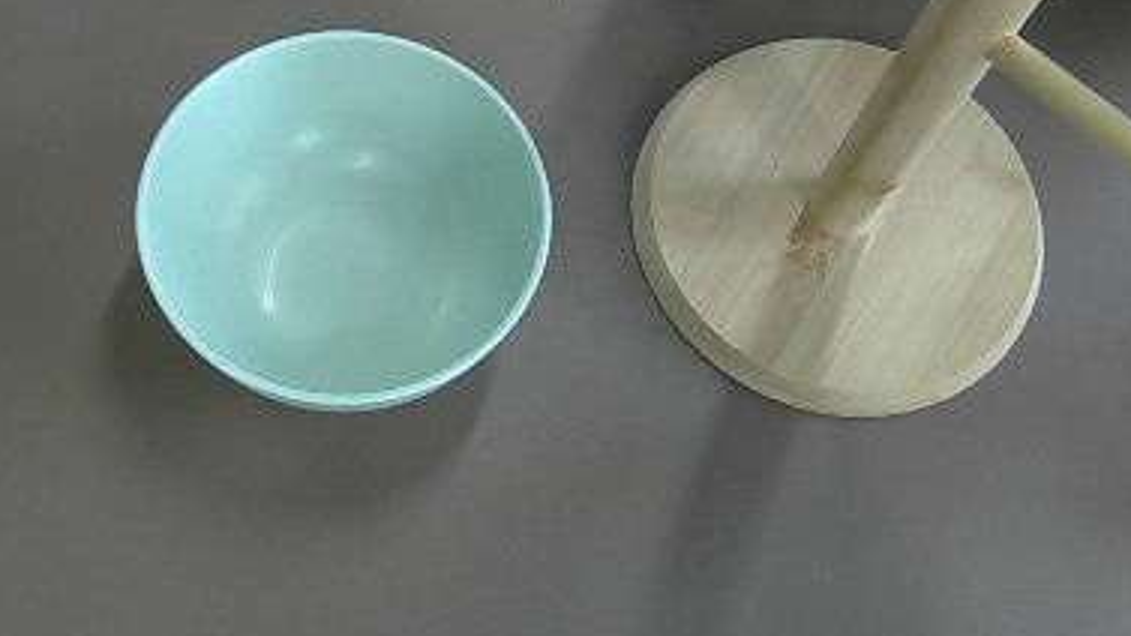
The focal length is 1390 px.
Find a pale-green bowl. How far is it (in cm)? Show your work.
Location: (340, 223)
Endpoints: (204, 81), (482, 359)
Apparent size = sqrt((482 - 204)^2 + (359 - 81)^2) = 393 px
Actual size ≈ 13.4 cm
Depth = focal length * actual size / apparent size = 1390 * 13.4 / 393 = 47.4 cm
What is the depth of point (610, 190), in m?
0.52
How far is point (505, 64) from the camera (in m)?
0.54
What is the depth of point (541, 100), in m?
0.53
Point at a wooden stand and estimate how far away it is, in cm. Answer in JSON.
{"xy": [841, 229], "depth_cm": 49.4}
